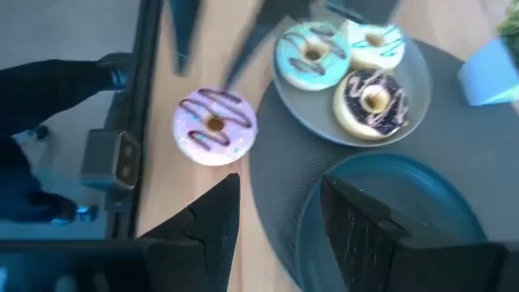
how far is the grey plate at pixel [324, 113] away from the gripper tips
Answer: 0.204 m
